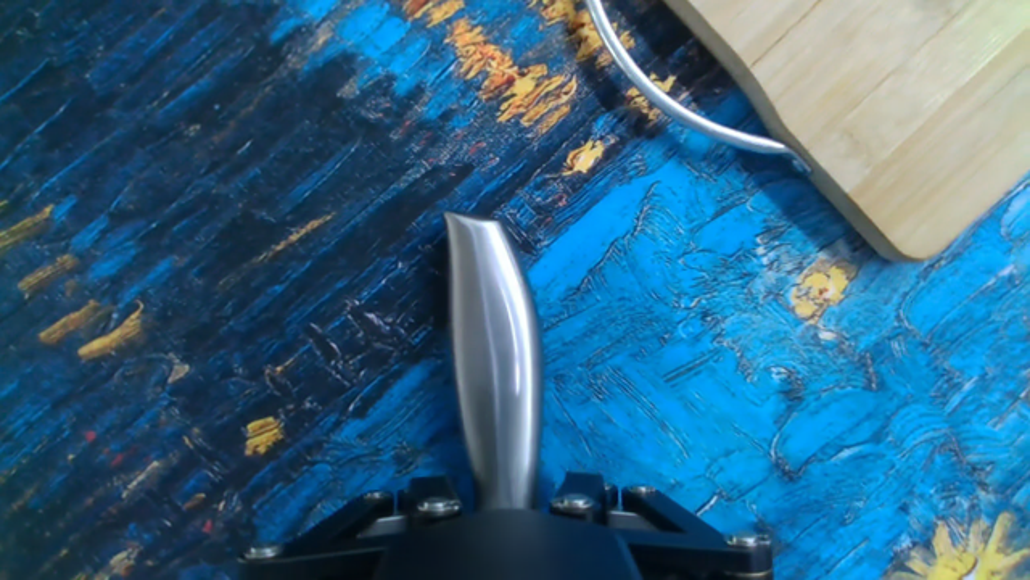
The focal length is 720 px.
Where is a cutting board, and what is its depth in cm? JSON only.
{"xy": [885, 81], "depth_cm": 25.5}
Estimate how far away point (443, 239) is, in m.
0.27
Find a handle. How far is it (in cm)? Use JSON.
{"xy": [494, 335], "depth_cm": 21.2}
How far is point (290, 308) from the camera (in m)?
0.27
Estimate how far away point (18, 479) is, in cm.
26.6
